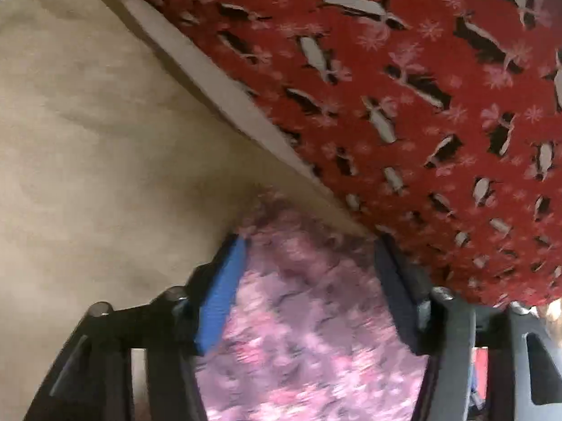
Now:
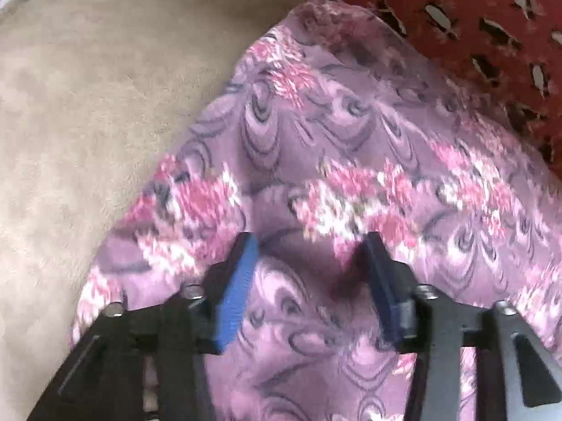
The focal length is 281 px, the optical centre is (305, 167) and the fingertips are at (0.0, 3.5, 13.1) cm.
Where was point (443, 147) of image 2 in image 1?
[339, 357]
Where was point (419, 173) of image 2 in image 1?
[324, 380]
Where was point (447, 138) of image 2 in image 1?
[345, 347]
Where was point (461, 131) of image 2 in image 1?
[361, 331]
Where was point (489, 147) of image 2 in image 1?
[377, 338]
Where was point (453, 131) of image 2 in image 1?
[354, 334]
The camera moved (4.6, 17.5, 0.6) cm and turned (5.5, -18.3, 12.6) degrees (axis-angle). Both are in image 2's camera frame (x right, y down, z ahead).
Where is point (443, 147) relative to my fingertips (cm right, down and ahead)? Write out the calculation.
In image 1: (339, 357)
Lens distortion: too large to triangulate
Estimated depth: about 15.8 cm
Right of the camera: about 8.6 cm
Down from the camera: about -1.2 cm
From the fingertips = (right, down, depth) - fingertips = (8.6, -1.2, 15.8) - (0.0, 3.5, 13.1) = (8.6, -4.7, 2.7) cm
Between the fingers? no
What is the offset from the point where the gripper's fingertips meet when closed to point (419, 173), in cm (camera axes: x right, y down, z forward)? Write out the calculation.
In image 1: (324, 380)
Lens distortion: too large to triangulate
Estimated depth: about 13.8 cm
Right of the camera: about 5.9 cm
Down from the camera: about 0.3 cm
From the fingertips = (right, down, depth) - fingertips = (5.9, 0.3, 13.8) - (0.0, 3.5, 13.1) = (5.9, -3.2, 0.7) cm
Between the fingers? no
